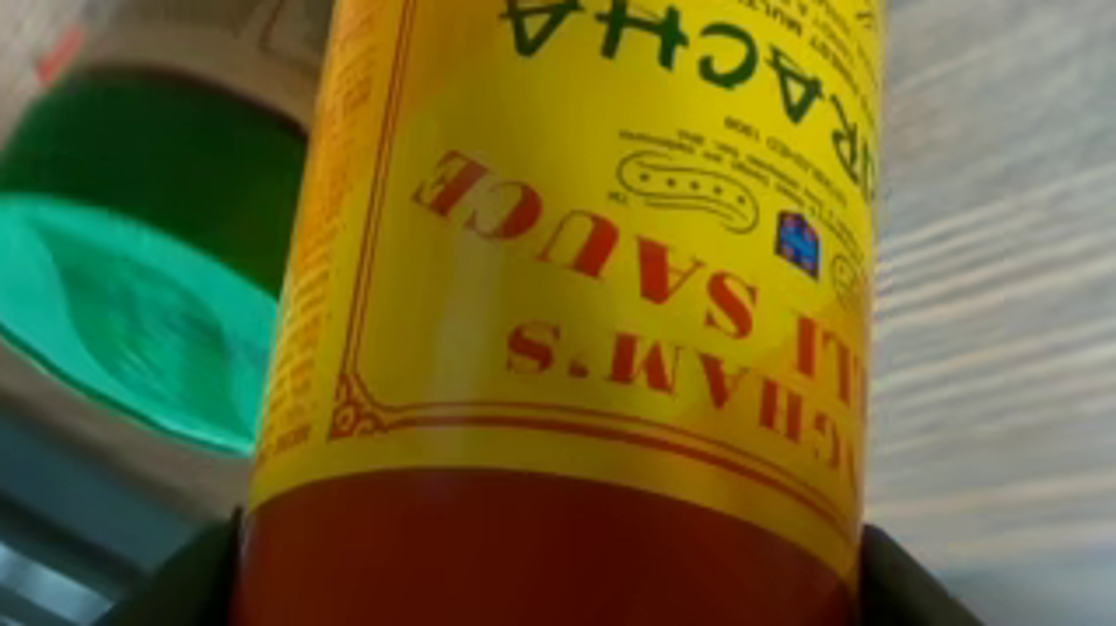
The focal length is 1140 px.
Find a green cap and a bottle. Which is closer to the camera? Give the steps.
Green cap: at (117, 239), depth ≈ 14.4 cm
Bottle: at (551, 550), depth ≈ 6.9 cm
Compare the depths: 6.9 < 14.4
Closer: bottle
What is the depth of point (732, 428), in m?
0.075
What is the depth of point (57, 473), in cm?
46.8
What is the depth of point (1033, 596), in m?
0.327
